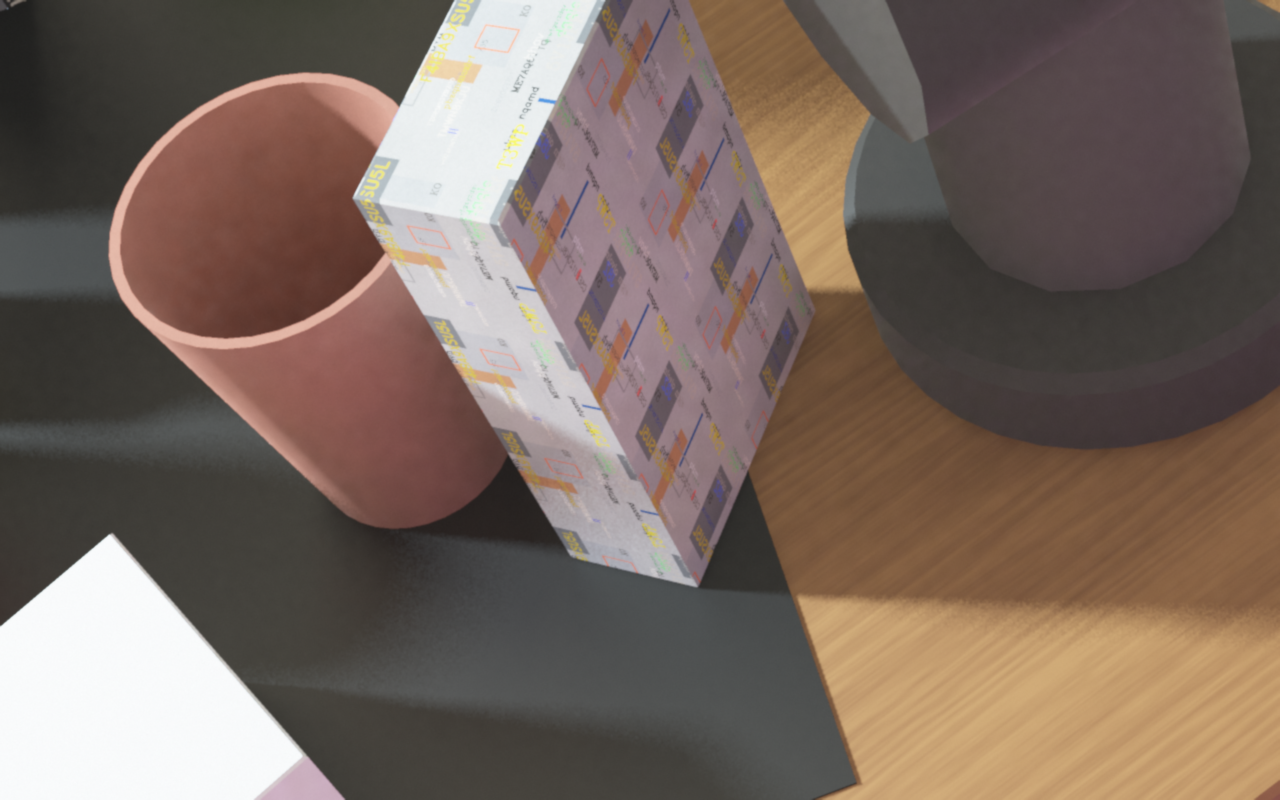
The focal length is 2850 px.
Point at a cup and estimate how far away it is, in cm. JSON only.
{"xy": [281, 256], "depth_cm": 79.0}
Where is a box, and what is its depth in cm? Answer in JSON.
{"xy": [596, 264], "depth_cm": 67.4}
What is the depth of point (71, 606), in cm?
71.2
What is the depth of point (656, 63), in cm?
68.2
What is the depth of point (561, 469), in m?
0.731
